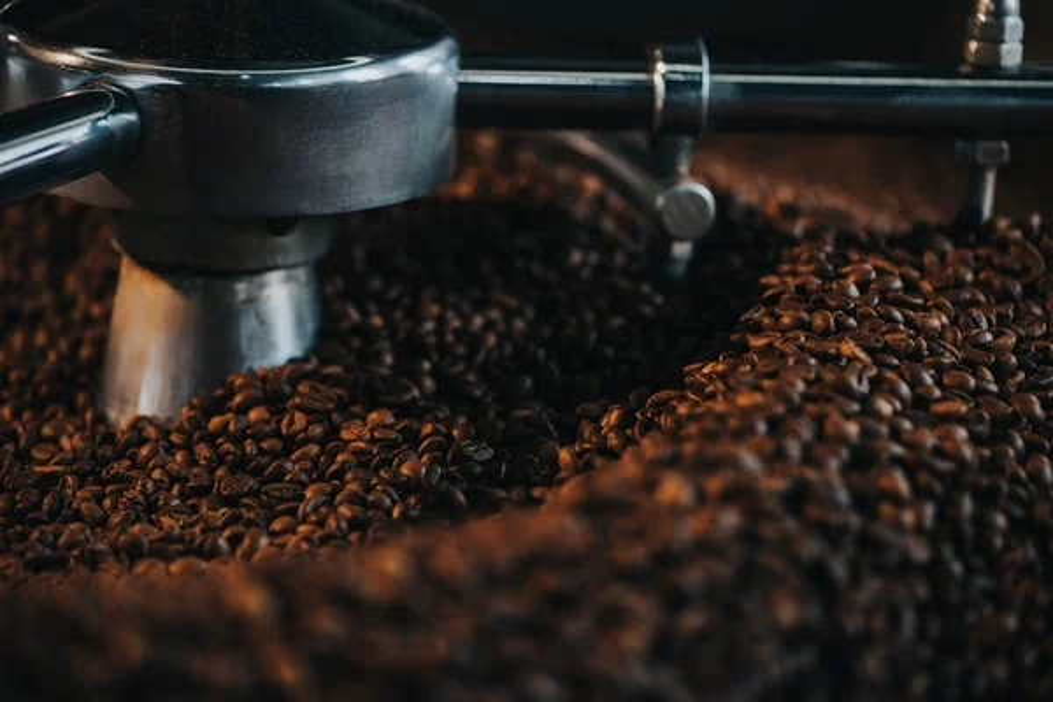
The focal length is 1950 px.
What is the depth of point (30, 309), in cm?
90.4
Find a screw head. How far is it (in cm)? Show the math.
Location: (687, 209)
Endpoints: (680, 239), (694, 181)
Size in the image = √((694 - 680)² + (239 - 181)²) = 60 px
True size ≈ 2.6 cm
Depth = focal length × true size / size in the image = 1950 × 2.6 / 60 = 84.5 cm
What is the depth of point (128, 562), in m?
0.681
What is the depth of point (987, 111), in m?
0.813
